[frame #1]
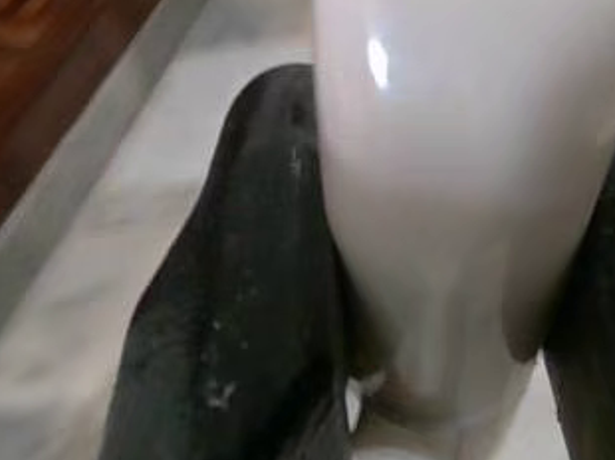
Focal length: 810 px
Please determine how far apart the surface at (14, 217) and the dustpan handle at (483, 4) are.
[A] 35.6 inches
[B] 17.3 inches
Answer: [A]
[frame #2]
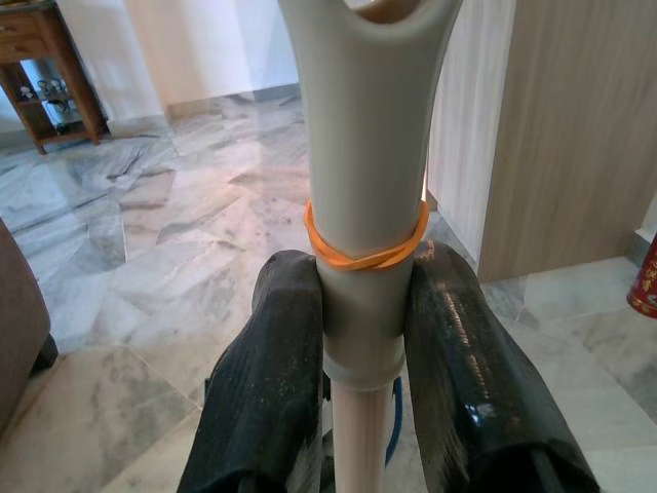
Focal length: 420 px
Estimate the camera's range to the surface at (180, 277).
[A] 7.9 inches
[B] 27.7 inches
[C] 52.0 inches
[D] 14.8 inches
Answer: [C]
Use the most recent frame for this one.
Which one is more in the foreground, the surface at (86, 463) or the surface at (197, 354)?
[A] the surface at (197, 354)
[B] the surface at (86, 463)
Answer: [B]
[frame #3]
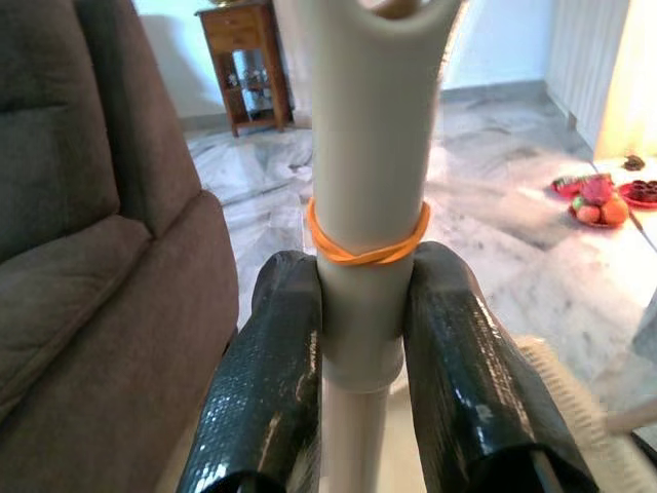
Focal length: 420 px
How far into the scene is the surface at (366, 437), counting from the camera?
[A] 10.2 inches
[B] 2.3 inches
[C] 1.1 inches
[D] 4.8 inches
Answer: [D]
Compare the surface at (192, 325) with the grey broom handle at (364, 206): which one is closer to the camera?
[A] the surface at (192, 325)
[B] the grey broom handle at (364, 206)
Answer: [B]
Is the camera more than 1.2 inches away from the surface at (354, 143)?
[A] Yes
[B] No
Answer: [A]
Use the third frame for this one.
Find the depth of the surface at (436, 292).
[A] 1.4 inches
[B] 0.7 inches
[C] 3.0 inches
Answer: [C]
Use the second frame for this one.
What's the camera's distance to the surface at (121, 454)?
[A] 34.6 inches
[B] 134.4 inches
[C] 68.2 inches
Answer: [A]
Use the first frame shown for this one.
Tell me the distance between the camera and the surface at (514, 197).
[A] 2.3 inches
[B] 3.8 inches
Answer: [A]
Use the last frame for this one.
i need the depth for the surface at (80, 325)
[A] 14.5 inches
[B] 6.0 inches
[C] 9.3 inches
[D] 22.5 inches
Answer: [D]
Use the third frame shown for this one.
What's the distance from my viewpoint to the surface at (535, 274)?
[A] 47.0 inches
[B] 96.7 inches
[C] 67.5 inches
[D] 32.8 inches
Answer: [A]
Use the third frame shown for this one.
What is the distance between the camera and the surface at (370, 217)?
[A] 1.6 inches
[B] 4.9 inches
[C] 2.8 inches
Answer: [C]
